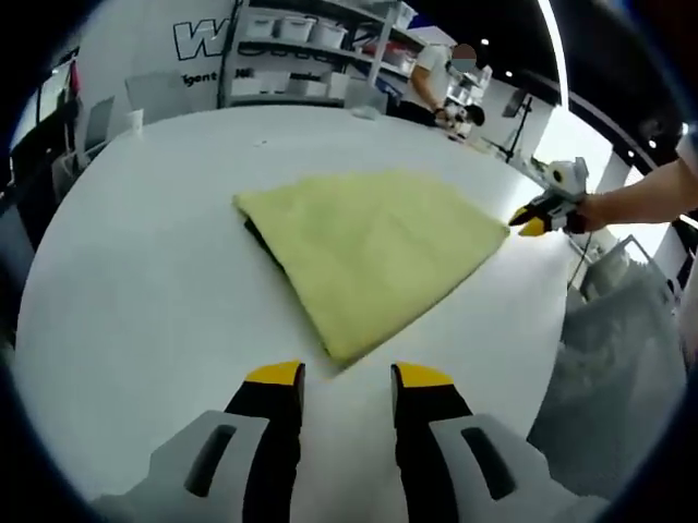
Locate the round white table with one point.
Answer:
(131, 294)

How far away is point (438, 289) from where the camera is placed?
210 mm

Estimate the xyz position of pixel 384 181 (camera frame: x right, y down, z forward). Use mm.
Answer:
(49, -128, 356)

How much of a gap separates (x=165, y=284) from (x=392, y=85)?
3.781m

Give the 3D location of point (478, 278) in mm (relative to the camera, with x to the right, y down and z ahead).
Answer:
(145, 20, 242)

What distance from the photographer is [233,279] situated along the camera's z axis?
0.542ft

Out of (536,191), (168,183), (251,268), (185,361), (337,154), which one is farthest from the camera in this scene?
(536,191)

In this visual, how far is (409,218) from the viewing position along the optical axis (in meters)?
0.291

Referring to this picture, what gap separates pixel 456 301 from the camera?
207mm

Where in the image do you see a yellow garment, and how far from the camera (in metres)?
(365, 245), 0.229 metres

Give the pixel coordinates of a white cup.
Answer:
[136, 118]

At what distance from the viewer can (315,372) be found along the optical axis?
13.3 cm

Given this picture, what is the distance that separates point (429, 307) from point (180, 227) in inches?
10.07

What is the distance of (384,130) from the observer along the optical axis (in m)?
0.770

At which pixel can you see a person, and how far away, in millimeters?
[442,76], 1183 millimeters

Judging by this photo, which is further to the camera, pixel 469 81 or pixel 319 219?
pixel 469 81

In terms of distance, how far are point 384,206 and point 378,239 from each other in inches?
2.86

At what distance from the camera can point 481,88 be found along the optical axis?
3.197 metres

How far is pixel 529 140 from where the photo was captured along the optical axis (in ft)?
11.977

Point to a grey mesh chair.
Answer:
(622, 327)

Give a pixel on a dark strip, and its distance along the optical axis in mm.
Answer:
(257, 236), 204 mm

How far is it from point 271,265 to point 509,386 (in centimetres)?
23.5

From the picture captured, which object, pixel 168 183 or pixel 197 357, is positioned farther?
pixel 168 183
